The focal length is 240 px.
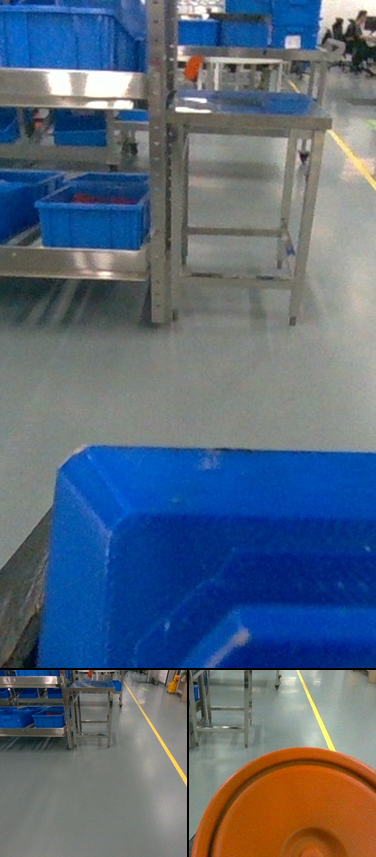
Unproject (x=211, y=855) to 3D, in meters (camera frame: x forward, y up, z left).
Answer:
(0.089, -0.036, 0.027)

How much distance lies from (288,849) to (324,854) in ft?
0.045

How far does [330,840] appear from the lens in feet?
0.315

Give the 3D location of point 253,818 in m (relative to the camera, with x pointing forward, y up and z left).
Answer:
(0.093, -0.022, 0.011)

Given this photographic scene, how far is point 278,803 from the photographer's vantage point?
9.4 cm

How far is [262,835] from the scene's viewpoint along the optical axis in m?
0.094

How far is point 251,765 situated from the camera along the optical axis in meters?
0.090

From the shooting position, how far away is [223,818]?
0.299 feet

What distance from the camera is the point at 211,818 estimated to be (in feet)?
0.296

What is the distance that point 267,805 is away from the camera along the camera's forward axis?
94 mm

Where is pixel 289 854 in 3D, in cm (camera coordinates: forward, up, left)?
(9.5, -3.6, -0.3)

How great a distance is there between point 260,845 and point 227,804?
2.1 centimetres

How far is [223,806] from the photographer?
0.091 m

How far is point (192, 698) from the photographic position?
1.948 metres
